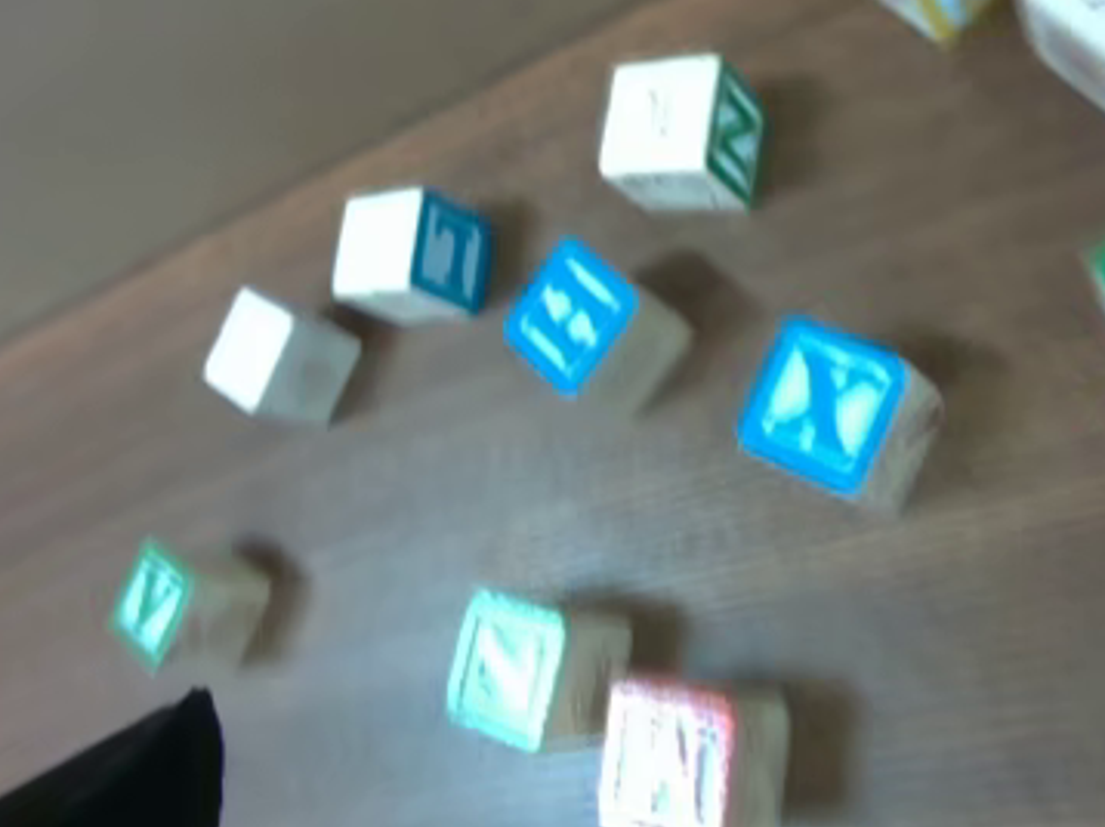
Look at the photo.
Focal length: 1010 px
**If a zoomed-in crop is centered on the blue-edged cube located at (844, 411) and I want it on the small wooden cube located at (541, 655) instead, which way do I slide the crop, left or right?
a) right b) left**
b

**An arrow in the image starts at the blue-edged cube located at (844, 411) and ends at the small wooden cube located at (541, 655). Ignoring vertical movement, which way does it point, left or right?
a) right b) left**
b

